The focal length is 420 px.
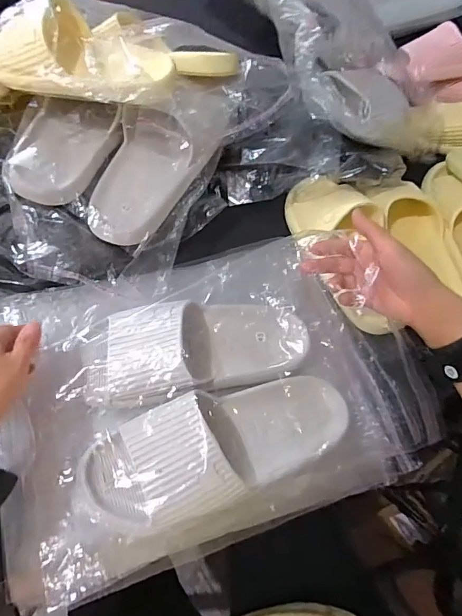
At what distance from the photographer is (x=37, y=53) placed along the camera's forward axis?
17.54 inches

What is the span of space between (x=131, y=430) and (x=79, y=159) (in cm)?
32.7

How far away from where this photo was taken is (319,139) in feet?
1.855

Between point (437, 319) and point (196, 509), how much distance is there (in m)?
0.281

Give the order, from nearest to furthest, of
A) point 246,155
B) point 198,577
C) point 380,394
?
point 380,394 → point 246,155 → point 198,577

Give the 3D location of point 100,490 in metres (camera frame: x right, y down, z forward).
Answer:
(-0.120, 0.167, 0.385)

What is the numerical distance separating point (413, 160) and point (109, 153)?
49.5 centimetres

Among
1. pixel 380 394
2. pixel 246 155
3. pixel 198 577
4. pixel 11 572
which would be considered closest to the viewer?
pixel 11 572

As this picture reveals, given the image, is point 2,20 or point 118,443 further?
point 2,20

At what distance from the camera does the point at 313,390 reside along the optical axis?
45.2 cm

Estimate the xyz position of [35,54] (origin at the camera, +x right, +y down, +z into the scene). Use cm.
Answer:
(-21.6, -27.9, 44.7)

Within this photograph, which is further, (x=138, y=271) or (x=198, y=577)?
(x=198, y=577)

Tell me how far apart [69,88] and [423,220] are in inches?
19.53

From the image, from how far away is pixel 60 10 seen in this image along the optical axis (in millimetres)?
451

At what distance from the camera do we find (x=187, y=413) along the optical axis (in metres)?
0.382

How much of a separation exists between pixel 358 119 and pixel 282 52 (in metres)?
0.123

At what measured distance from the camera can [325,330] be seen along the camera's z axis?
51.2 cm

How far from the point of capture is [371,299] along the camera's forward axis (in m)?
0.469

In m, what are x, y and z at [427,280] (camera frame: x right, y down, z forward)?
(0.187, -0.027, 0.419)

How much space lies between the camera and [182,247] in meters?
0.553

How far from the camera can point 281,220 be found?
613mm

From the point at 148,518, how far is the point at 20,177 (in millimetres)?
381

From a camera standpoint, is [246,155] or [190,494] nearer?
[190,494]
